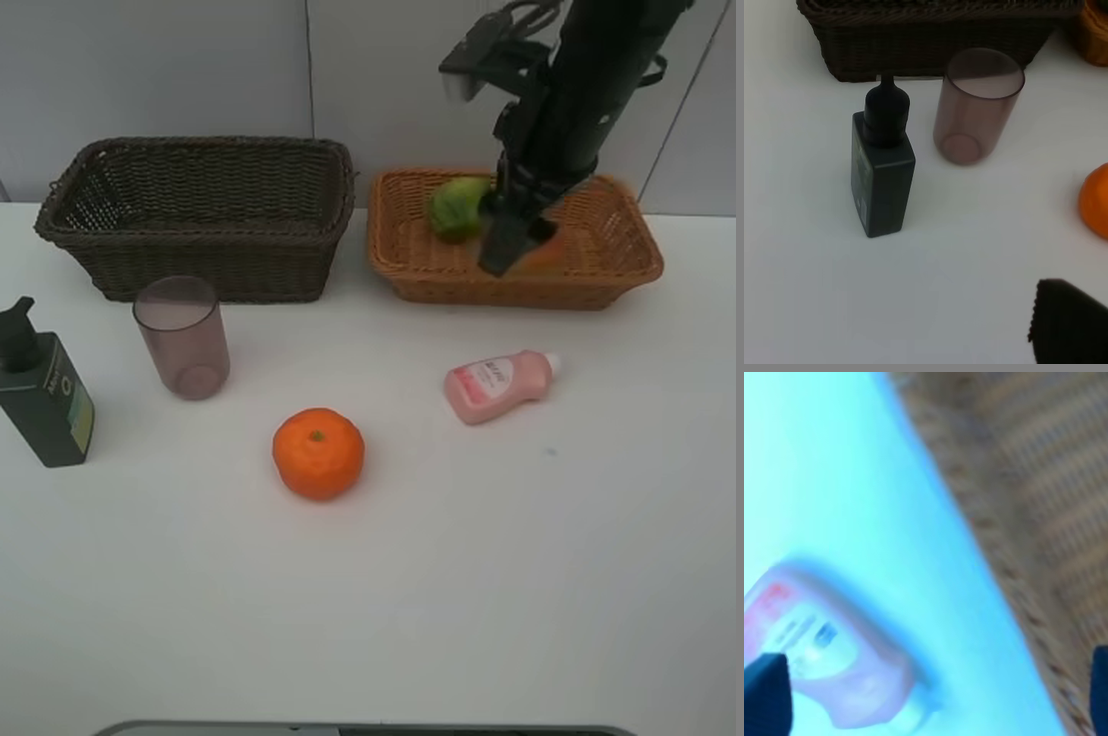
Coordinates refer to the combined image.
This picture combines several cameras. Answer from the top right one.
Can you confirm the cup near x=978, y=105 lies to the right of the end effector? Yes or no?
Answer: Yes.
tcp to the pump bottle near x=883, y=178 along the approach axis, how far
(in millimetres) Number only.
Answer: 214
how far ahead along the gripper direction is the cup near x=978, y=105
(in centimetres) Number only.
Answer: 28.1
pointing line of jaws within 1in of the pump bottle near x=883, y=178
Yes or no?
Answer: No.
